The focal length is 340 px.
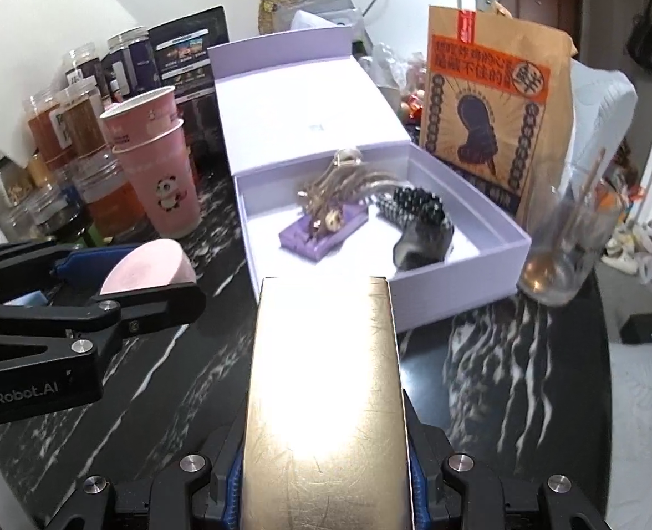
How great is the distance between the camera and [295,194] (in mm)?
405

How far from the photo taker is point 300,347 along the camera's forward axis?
0.100 metres

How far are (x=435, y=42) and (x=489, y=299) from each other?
273mm

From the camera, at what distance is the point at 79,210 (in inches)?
13.54

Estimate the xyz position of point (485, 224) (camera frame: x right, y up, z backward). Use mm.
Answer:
(152, 42, -300)

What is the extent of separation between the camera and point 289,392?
0.299ft

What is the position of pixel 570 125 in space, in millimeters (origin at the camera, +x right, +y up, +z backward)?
(255, 157, -272)

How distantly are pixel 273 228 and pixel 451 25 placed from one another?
11.78 inches

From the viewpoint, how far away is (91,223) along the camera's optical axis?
36.3cm

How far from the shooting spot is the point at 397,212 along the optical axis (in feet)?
1.149

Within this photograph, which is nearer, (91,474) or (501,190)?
(91,474)

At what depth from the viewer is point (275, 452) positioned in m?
0.079

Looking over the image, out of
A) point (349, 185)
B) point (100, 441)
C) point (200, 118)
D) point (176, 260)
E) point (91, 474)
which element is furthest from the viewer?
point (200, 118)

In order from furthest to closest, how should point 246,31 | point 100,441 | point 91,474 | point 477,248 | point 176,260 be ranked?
1. point 246,31
2. point 477,248
3. point 100,441
4. point 91,474
5. point 176,260

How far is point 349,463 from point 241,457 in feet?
0.097

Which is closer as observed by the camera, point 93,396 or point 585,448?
point 93,396

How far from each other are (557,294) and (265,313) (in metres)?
0.262

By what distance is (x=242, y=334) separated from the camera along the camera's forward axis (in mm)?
273

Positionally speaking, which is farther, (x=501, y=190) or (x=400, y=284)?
(x=501, y=190)

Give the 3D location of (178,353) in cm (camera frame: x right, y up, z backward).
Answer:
(-12.5, -7.2, -26.3)

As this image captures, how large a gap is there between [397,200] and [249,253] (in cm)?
18.2

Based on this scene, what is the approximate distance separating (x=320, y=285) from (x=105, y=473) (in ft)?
0.748

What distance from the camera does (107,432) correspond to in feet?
0.680
